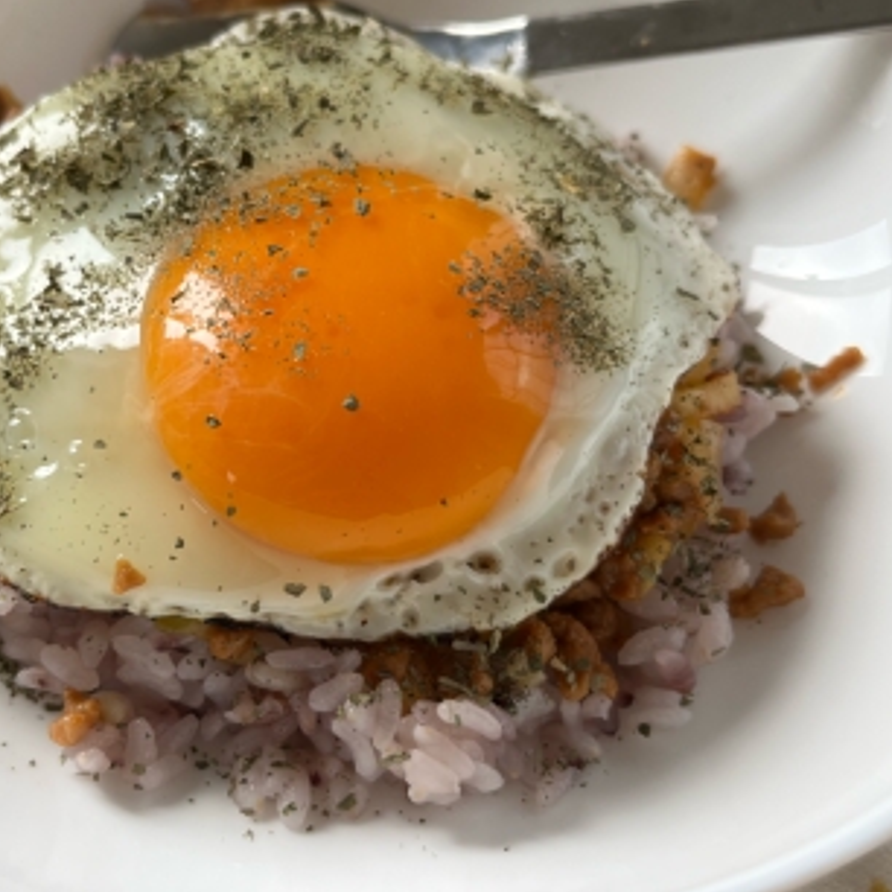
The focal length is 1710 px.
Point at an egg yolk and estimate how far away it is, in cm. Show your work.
Position in the image: (348, 362)
Edge pixels: (144, 351), (552, 374)
Apparent size = √((552 − 144)² + (374 − 351)²) = 409 px
Actual size ≈ 4.4 cm
Depth = focal length × actual size ÷ apparent size = 1710 × 4.4 ÷ 409 = 18.4 cm
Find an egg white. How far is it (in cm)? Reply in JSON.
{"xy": [94, 246], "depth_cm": 19.7}
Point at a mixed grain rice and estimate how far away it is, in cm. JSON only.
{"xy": [336, 686], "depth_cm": 18.6}
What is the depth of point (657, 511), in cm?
19.7
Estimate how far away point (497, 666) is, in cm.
18.8
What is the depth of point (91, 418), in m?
0.19
